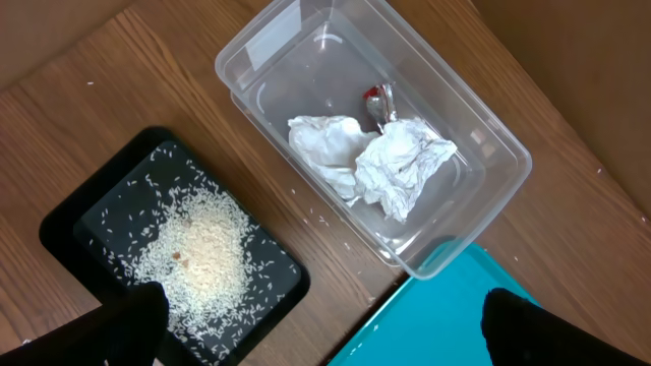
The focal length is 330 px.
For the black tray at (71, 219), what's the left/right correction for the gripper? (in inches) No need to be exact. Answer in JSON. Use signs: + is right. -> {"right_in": -12}
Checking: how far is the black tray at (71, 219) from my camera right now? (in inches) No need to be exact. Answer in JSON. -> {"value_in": 16}
